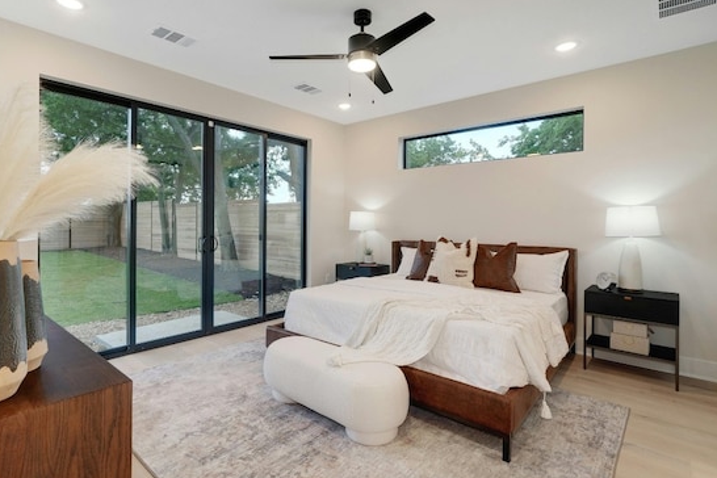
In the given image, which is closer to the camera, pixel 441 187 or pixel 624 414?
pixel 624 414

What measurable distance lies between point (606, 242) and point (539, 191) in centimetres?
81

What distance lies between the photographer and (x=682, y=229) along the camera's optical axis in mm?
3424

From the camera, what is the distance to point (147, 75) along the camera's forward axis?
11.8ft

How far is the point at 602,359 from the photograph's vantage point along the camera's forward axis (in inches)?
150

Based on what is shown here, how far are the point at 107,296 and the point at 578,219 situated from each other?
4785 millimetres

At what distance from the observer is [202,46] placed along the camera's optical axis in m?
3.24

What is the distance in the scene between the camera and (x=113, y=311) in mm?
3649

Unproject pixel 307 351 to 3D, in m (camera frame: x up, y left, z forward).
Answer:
(-0.77, 0.35, 2.60)

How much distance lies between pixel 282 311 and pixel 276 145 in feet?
7.60

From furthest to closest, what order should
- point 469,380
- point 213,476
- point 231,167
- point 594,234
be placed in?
point 231,167, point 594,234, point 469,380, point 213,476

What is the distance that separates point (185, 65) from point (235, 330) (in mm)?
3027

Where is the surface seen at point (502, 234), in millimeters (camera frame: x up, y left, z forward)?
(61, -1638, 4379)

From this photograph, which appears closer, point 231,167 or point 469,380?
point 469,380

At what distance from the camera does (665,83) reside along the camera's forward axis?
345 cm

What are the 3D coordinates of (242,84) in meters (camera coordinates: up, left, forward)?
(1.77, 1.33, 4.15)

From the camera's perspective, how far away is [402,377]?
2340 mm

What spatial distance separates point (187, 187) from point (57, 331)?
9.59 ft

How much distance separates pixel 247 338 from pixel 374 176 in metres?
2.84

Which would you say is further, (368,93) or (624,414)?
(368,93)

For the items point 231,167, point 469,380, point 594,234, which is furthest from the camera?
point 231,167

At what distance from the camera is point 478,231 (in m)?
4.54

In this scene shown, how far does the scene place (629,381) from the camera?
131 inches
